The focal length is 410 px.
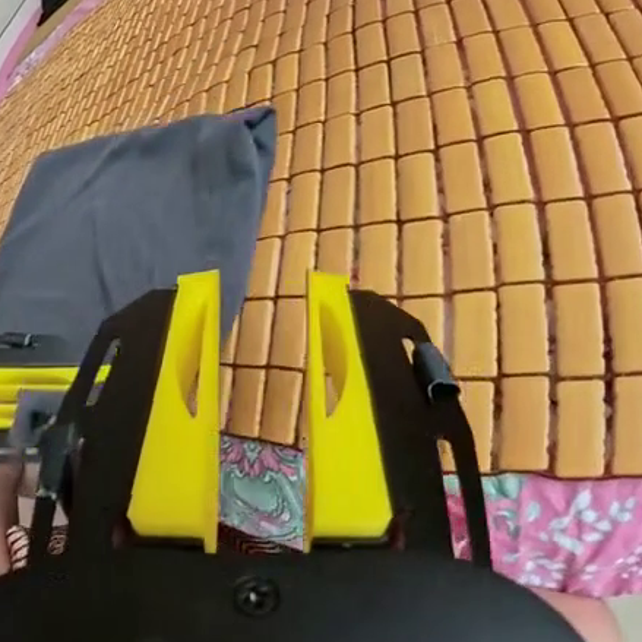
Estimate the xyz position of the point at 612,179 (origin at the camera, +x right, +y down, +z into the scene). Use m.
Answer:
(0.131, -0.057, 0.151)

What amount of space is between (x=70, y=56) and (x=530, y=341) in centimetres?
86.5

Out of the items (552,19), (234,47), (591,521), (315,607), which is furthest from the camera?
(234,47)

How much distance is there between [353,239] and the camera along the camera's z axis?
206 millimetres

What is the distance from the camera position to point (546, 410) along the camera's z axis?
0.487ft

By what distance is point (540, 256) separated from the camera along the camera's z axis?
161 mm

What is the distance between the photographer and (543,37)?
173 mm

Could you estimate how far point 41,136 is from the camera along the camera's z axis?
0.51m

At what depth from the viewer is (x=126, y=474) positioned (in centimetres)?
6.3

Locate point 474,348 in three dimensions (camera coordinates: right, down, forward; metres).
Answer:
(0.064, 0.012, 0.167)

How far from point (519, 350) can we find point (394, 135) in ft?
0.42

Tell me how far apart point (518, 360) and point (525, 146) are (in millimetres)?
98

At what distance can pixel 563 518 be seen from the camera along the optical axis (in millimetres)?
138

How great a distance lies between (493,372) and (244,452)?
129mm

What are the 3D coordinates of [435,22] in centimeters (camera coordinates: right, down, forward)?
(7.7, -17.8, 20.6)

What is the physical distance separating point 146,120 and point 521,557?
43.1cm

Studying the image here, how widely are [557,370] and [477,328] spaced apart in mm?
38

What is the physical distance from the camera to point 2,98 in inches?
34.11

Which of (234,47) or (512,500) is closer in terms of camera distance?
(512,500)

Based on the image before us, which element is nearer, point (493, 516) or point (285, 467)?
point (493, 516)

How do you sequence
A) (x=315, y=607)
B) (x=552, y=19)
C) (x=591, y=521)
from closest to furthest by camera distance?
(x=315, y=607), (x=591, y=521), (x=552, y=19)

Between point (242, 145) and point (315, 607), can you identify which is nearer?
point (315, 607)

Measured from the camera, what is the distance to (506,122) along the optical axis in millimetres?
177
